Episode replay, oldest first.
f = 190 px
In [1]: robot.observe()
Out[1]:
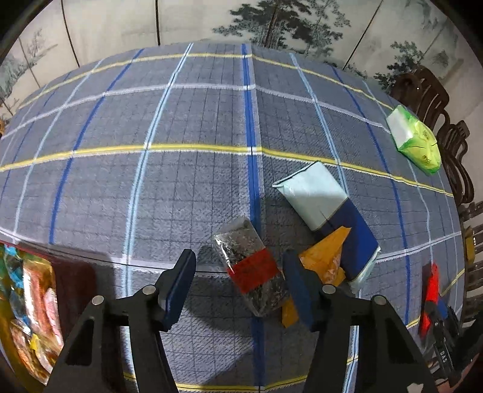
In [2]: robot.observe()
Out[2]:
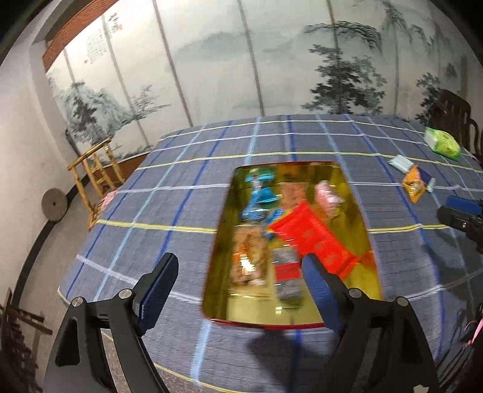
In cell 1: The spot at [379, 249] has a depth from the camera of 0.143 m.
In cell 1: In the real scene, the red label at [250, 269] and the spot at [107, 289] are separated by 0.121 m, point to point.
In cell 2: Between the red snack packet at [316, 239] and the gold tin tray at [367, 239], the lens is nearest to the gold tin tray.
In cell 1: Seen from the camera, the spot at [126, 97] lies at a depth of 0.183 m.
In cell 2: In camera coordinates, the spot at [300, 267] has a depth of 0.177 m.
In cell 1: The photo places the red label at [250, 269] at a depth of 0.101 m.
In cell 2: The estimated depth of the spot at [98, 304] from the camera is 0.060 m.
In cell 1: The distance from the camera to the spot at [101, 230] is 0.128 m.
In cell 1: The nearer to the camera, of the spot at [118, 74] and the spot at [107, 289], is the spot at [107, 289].
